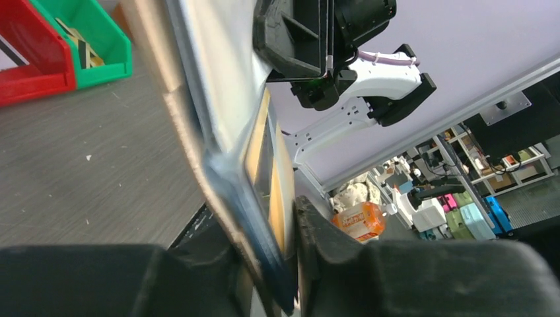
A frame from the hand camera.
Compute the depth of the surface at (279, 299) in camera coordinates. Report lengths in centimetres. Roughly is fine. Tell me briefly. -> 9 centimetres or so.
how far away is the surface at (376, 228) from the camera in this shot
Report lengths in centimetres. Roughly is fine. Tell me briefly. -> Looks like 82 centimetres.
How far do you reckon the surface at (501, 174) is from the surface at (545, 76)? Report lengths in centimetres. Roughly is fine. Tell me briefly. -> About 529 centimetres apart.
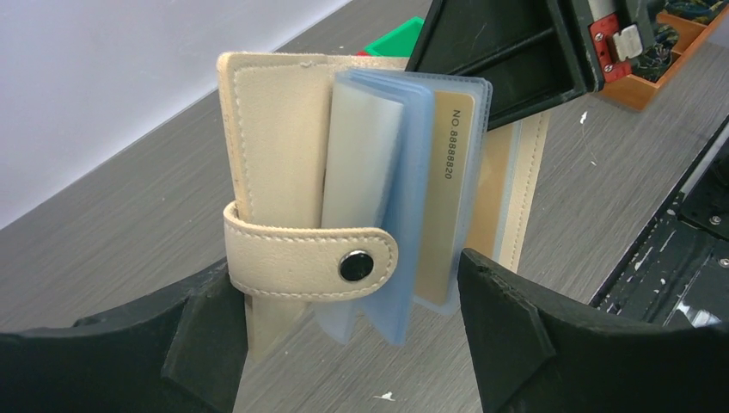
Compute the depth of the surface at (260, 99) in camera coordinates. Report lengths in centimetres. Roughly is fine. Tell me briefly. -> 10 centimetres or so.
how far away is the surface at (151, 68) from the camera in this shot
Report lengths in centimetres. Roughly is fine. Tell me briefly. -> Looks like 63 centimetres.
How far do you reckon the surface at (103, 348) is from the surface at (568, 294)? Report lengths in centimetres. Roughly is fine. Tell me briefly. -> About 48 centimetres apart.
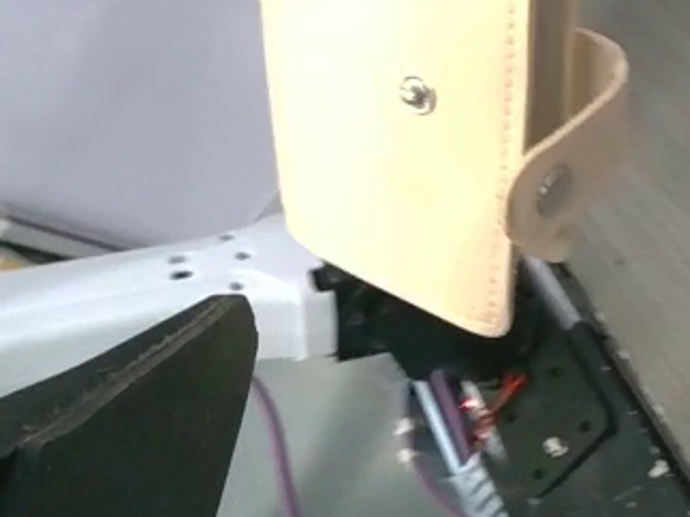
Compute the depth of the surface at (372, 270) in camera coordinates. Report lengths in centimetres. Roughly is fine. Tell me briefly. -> 22 centimetres or so.
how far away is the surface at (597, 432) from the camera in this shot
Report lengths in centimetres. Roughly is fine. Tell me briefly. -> Looks like 48 centimetres.
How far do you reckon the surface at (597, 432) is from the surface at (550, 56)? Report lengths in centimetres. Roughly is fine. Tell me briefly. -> About 35 centimetres apart.
